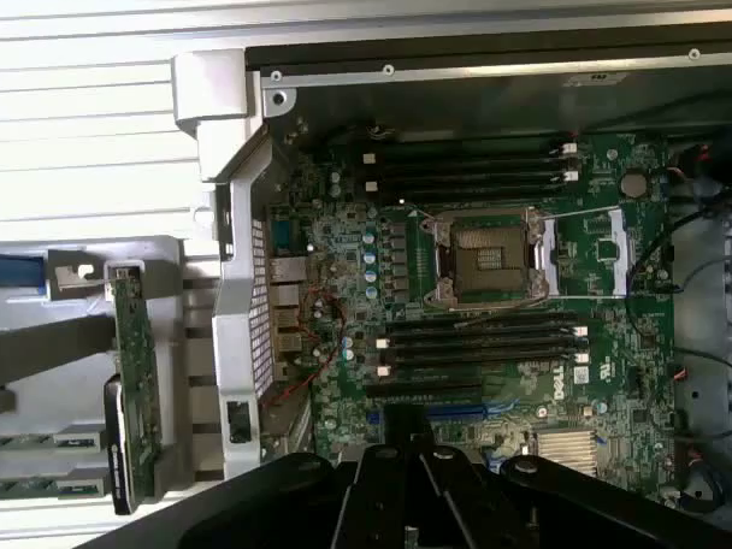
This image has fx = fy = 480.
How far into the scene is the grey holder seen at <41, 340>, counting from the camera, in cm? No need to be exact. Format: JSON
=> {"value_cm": 30}
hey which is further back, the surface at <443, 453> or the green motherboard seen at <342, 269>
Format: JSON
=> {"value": "green motherboard seen at <342, 269>"}
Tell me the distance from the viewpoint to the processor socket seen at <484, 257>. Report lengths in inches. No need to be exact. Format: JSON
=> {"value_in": 14}
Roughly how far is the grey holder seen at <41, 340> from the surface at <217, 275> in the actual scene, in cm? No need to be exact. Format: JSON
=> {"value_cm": 13}
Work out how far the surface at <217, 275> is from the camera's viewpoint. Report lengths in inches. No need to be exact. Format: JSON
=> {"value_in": 15}
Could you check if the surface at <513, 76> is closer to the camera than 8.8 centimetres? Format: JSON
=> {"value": false}
